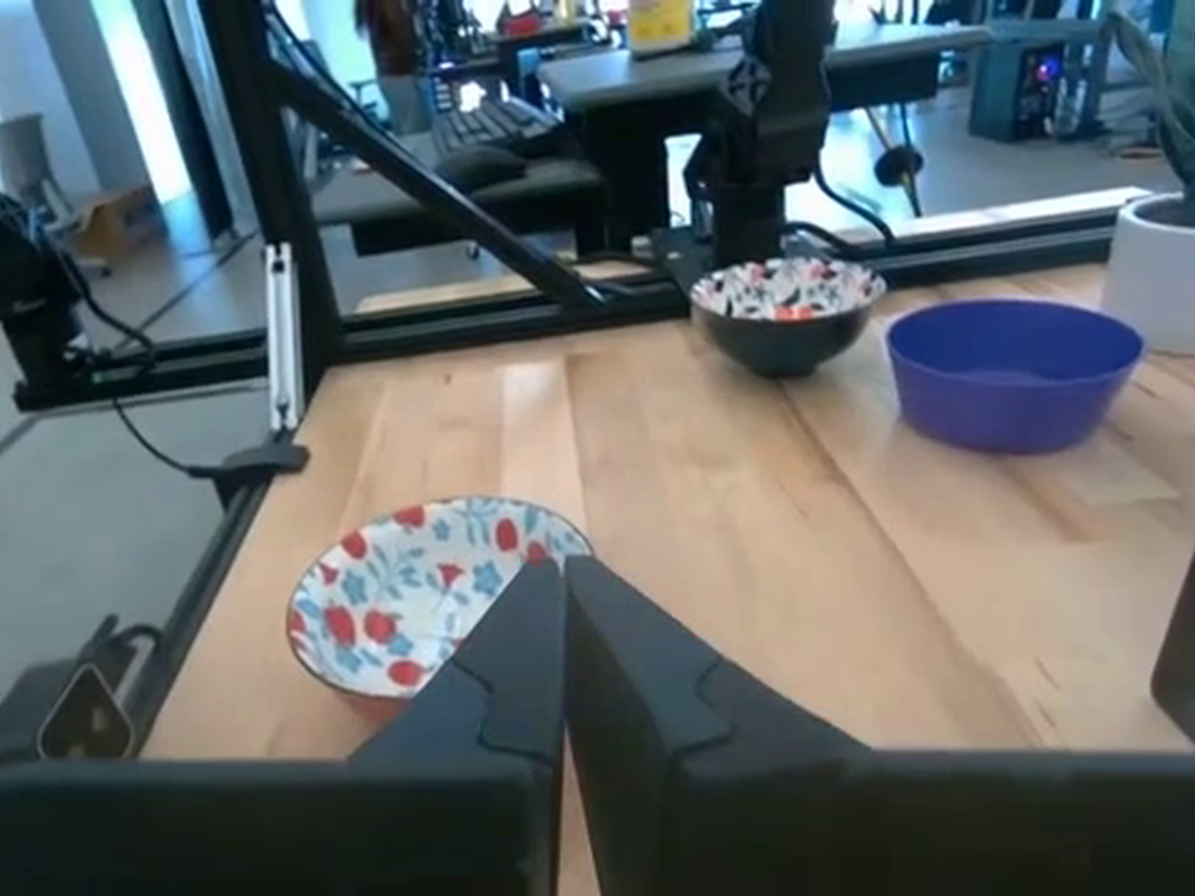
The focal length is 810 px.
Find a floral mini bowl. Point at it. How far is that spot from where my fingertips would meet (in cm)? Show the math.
Where the fingertips would meet: at (563, 591), depth ≈ 10.9 cm
Floral mini bowl: at (787, 322), depth ≈ 48.6 cm
Ahead = object depth - fingertip depth = 48.6 - 10.9 = 37.7 cm
Right of the fingertips ≈ 17.2 cm
Down from the fingertips ≈ -9.8 cm
Straight-line distance = √(ahead² + right² + down²) = √(37.7² + 17.2² + (-9.8)²) = 42.6 cm
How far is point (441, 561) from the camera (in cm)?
36.3
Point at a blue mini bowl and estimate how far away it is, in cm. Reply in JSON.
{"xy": [1009, 364], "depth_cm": 48.6}
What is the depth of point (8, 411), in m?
3.136
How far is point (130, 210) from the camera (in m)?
4.761
